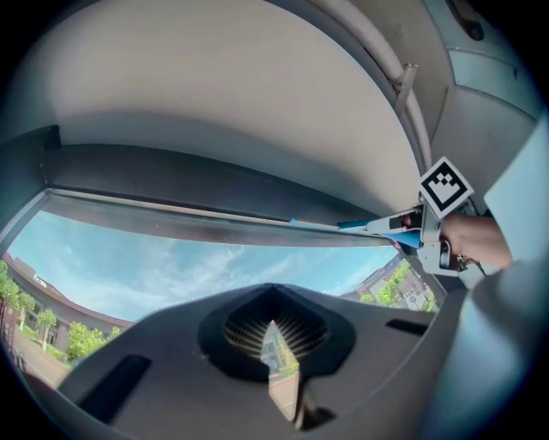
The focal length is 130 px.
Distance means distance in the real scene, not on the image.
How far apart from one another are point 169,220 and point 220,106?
188 mm

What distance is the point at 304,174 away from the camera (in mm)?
255

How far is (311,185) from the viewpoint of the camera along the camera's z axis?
0.913 ft

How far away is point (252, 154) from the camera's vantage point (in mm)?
204

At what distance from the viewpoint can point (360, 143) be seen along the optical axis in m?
0.23

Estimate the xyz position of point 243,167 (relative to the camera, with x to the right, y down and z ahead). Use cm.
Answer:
(-4.3, -9.0, 21.5)

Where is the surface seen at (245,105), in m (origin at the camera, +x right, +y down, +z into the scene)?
(-0.032, -0.165, 0.151)

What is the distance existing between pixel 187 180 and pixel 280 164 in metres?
0.16

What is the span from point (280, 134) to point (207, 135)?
117mm

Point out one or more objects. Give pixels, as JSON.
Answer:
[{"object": "long thin blade", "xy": [316, 226]}]

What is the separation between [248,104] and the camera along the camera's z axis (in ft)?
0.49

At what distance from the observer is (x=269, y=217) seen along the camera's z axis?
23.2cm

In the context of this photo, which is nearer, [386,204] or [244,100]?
[244,100]

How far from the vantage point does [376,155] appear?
0.859 ft

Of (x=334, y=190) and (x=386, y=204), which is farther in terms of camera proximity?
(x=386, y=204)

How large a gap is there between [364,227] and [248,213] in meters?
0.24

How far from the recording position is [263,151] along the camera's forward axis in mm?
206

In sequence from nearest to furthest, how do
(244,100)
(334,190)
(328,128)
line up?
(244,100) < (328,128) < (334,190)
